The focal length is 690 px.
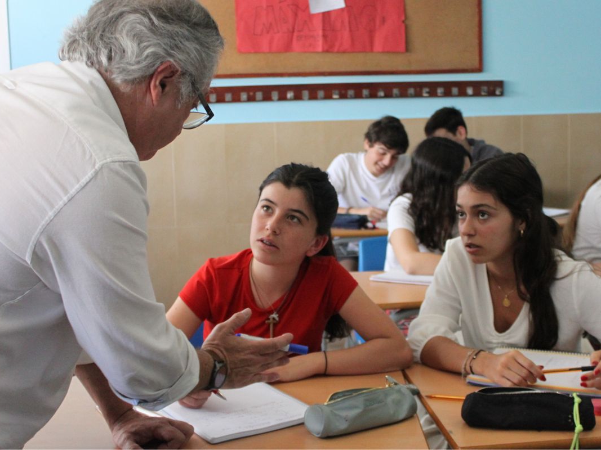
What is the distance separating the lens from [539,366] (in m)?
1.58

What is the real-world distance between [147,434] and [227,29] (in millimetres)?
3984

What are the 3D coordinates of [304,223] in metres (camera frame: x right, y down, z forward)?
(0.01, -0.01, 2.04)

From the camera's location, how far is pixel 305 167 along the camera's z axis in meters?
2.11

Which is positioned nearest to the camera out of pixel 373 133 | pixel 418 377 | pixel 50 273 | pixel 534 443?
pixel 50 273

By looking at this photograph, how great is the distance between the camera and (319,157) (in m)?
5.02

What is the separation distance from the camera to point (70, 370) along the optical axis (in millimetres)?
1166

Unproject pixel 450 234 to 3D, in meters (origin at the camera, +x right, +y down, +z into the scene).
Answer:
(0.68, 0.04, 3.11)

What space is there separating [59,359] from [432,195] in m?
2.23

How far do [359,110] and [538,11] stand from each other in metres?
1.50

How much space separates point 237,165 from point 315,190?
2.99 meters

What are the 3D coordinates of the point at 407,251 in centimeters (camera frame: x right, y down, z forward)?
(46, 11, 298)

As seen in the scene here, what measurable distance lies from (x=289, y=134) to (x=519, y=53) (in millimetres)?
1792

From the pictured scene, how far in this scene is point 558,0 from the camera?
197 inches

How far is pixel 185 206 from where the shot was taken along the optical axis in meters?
5.01

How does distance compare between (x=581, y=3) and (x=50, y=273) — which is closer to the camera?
(x=50, y=273)

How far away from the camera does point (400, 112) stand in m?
5.02

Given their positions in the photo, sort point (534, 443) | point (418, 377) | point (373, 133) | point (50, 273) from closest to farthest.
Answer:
point (50, 273) < point (534, 443) < point (418, 377) < point (373, 133)

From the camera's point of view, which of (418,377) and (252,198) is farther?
(252,198)

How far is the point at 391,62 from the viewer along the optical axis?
16.2 feet

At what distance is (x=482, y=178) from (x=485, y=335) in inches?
18.3

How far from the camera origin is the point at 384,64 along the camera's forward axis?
16.2 ft

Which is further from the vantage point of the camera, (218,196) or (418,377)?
(218,196)
